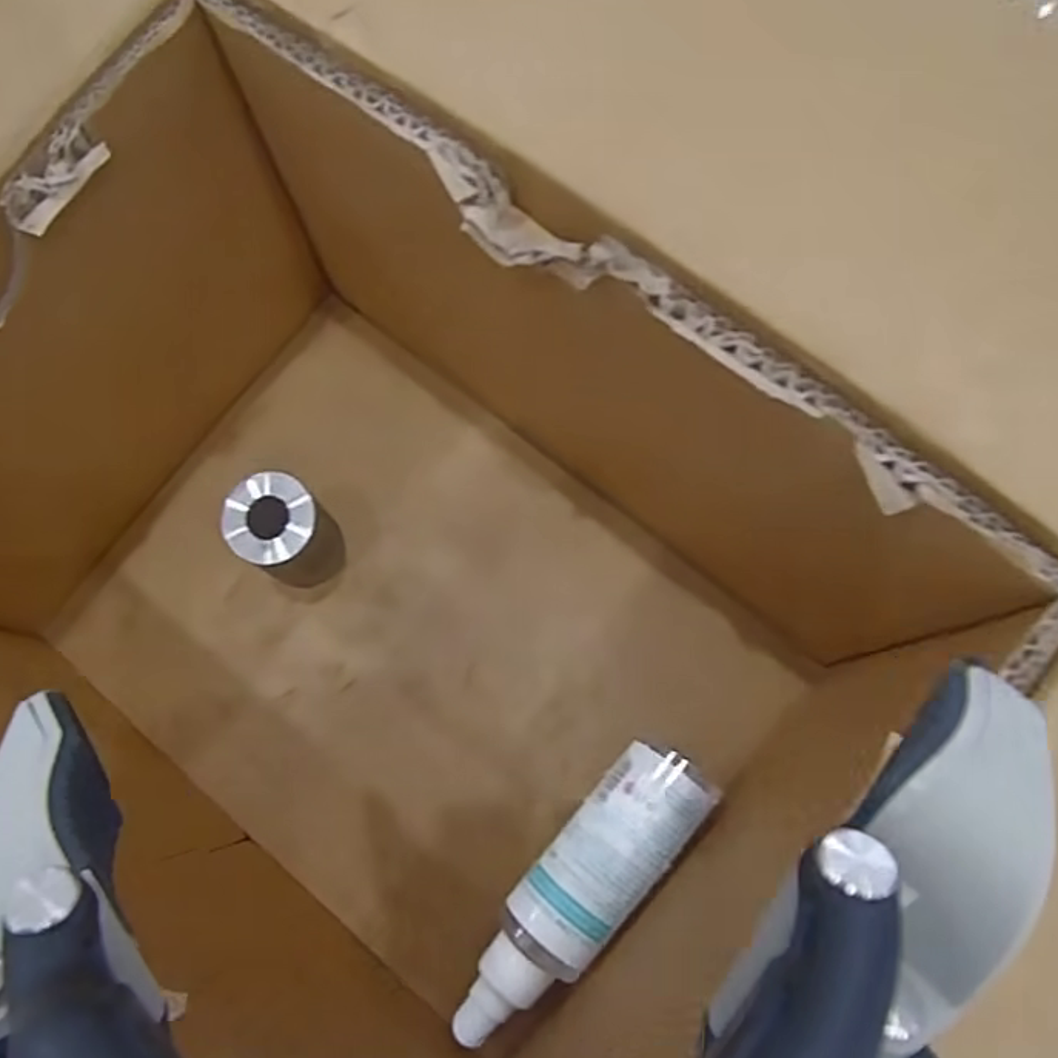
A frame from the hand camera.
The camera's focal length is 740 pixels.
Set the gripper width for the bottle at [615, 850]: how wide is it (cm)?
approximately 4.1 centimetres
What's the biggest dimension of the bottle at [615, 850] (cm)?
approximately 14.7 centimetres
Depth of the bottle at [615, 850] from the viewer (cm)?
approximately 27.5 centimetres
